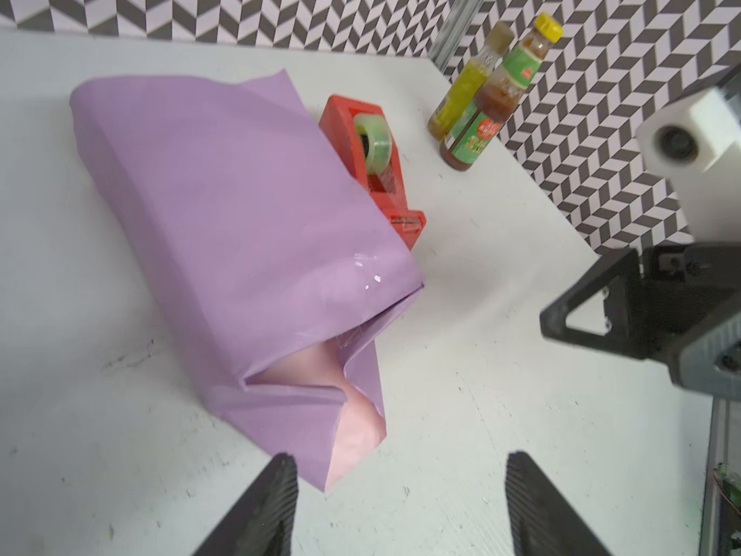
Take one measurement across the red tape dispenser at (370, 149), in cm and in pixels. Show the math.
Actual span ~ 15.1 cm
Edges: (335, 95), (422, 229)
Span in the image = sqrt((422 - 335)**2 + (229 - 95)**2) = 160 px
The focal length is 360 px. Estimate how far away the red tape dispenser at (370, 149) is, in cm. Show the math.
Depth = focal length * actual span / span in the image = 360 * 15.1 / 160 = 34.0 cm
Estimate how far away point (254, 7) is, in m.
0.454
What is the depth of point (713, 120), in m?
0.169
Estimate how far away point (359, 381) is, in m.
0.282
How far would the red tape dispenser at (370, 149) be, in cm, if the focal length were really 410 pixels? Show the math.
Depth = focal length * actual span / span in the image = 410 * 15.1 / 160 = 38.7 cm
